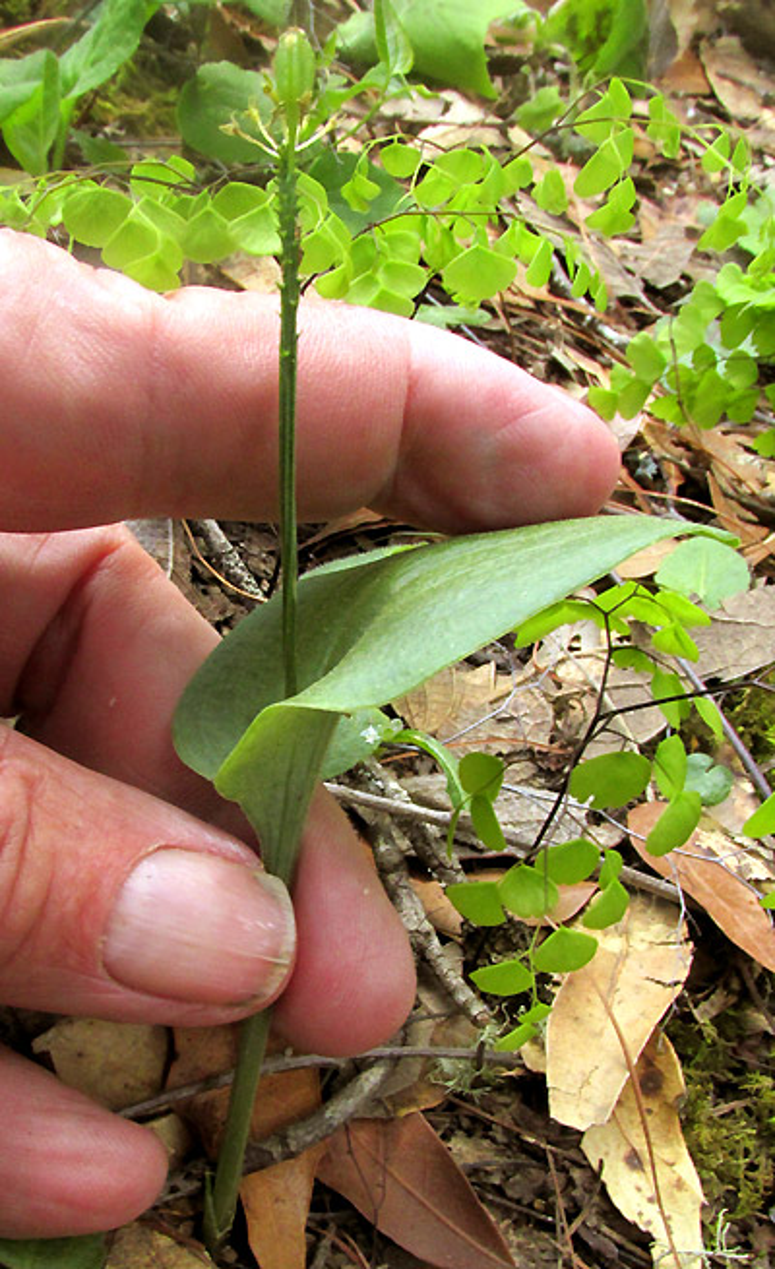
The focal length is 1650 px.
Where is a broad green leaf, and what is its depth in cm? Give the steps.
Location: (374, 649)
Edge pixels: (188, 760), (671, 522)
Span in pixels = sqrt((671 - 188)^2 + (760 - 522)^2) = 538 px
True span ≈ 5.0 cm
Distance = focal length * true span / span in pixels = 1650 * 5.0 / 538 = 15.3 cm
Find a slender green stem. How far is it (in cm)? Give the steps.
Location: (289, 402)
Edge pixels: (289, 130), (289, 692)
Span in pixels = 692 - 130 = 562 px
True span ≈ 4.8 cm
Distance = focal length * true span / span in pixels = 1650 * 4.8 / 562 = 14.1 cm
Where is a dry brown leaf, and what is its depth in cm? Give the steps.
Location: (613, 1010)
Edge pixels: (558, 1120), (665, 903)
Span in pixels = sqrt((665 - 558)^2 + (1120 - 903)^2) = 242 px
True span ≈ 3.0 cm
Distance = focal length * true span / span in pixels = 1650 * 3.0 / 242 = 20.5 cm
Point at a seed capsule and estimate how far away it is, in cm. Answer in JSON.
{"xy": [293, 70], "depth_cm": 13.1}
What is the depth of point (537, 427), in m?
0.191
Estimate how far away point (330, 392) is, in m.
0.192
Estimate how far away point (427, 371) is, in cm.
19.4
